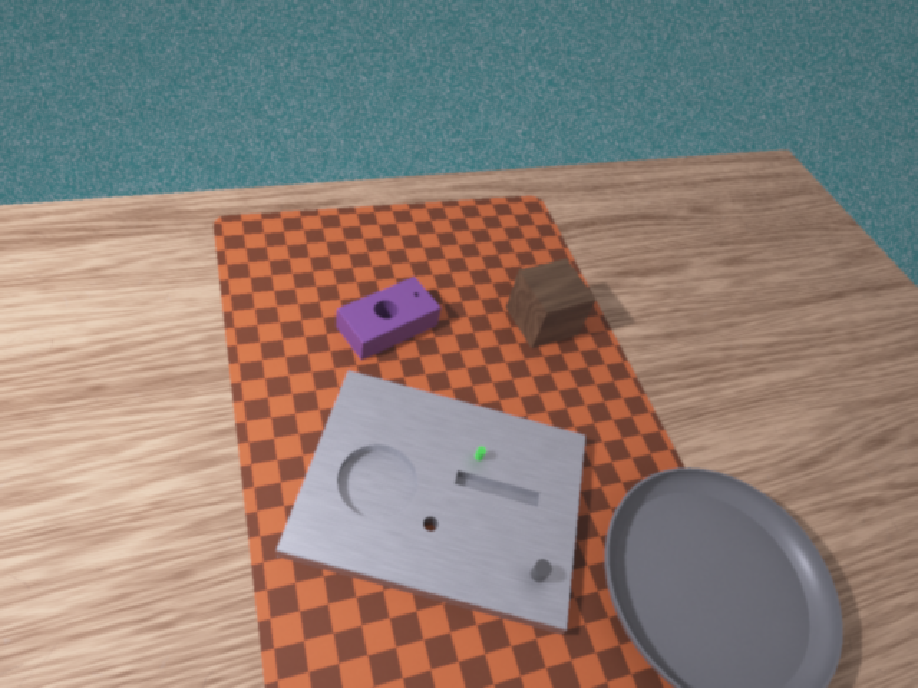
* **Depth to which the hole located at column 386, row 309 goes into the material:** 1.7cm
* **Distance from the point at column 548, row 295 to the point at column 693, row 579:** 20.0cm
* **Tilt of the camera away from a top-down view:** 39°
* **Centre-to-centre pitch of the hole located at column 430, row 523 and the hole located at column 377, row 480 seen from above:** 4.0cm
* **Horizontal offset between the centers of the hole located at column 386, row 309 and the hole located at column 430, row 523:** 15.1cm
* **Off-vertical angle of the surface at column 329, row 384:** 90°
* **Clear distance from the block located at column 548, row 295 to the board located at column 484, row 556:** 6.7cm
